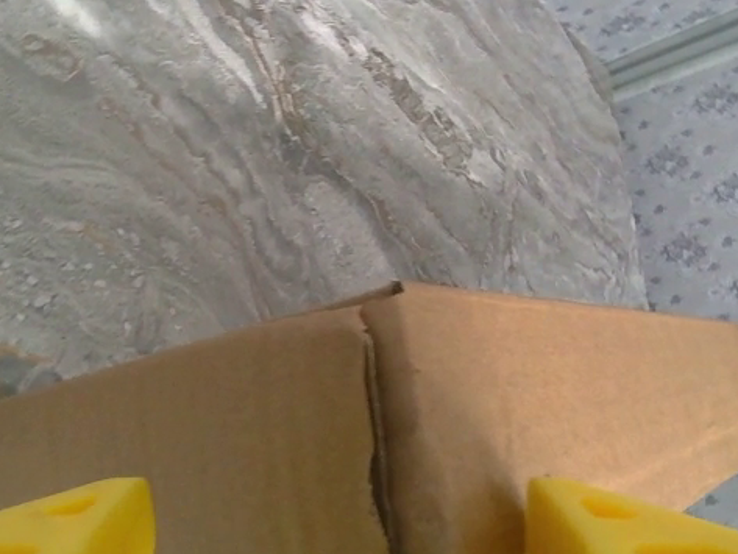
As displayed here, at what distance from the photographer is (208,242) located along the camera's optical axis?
262mm

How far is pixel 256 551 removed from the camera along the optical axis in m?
0.100

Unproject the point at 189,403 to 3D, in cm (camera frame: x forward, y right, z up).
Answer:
(11.5, -3.4, -2.4)

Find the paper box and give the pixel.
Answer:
(287,453)

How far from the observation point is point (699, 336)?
0.222 metres

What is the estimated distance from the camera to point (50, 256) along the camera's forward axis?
20.8cm

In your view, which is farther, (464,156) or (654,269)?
(654,269)

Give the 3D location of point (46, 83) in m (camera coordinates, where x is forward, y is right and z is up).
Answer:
(0.219, -0.120, 0.072)

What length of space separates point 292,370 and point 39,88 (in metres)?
0.182

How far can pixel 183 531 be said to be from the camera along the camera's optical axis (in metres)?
0.112

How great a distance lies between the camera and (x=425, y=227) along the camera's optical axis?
396 millimetres

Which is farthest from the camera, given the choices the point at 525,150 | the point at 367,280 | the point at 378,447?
the point at 525,150

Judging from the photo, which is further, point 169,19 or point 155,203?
point 169,19

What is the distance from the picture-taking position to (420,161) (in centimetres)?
40.7

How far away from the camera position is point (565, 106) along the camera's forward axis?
0.641 m

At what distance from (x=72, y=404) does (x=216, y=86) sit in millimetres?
184

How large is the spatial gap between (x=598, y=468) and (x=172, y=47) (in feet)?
0.792

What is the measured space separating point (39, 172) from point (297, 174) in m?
0.132
